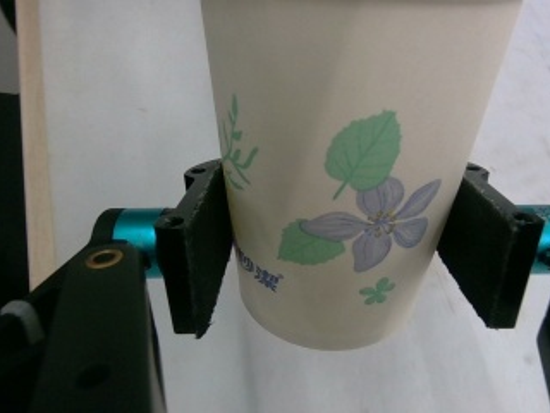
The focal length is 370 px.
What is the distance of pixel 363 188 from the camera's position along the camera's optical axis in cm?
7.2

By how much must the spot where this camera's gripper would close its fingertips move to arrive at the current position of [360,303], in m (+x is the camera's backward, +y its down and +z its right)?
(0.022, 0.017, 0.004)

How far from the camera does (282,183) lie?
7.5cm

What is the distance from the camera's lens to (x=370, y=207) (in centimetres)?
7.5

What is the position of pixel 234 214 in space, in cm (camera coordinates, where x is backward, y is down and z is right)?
(-9.3, 0.2, -1.0)

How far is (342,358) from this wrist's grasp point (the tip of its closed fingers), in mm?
76

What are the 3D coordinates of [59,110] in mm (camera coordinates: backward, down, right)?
(-188, -46, -104)

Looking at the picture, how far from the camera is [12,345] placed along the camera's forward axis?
0.067m

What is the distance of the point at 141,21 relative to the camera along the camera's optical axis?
0.211 m

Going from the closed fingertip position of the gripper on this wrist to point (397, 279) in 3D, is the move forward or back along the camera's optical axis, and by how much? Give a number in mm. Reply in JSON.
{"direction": "back", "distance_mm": 22}

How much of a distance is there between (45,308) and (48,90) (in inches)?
6.17

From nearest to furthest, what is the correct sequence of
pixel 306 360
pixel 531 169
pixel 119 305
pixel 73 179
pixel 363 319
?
pixel 119 305
pixel 363 319
pixel 306 360
pixel 73 179
pixel 531 169

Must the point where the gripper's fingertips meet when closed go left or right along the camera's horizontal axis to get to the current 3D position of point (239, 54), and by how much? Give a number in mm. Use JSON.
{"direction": "left", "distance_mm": 23}

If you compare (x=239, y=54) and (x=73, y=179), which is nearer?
(x=239, y=54)

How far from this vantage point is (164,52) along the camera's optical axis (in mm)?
205

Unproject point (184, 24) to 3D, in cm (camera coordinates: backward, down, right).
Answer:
(-21.2, -10.2, -5.0)

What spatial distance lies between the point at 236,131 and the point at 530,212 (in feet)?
0.206

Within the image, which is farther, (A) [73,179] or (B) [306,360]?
(A) [73,179]

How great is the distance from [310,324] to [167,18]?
193mm

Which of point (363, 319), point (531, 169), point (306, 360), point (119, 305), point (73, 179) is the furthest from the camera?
point (531, 169)

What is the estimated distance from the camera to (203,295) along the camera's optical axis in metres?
0.086

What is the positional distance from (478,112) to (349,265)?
0.041 metres

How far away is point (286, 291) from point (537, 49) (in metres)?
0.251

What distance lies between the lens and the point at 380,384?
155 mm

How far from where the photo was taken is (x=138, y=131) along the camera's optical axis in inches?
7.37

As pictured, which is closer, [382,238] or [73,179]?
[382,238]

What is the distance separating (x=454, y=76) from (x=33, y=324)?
8.7 centimetres
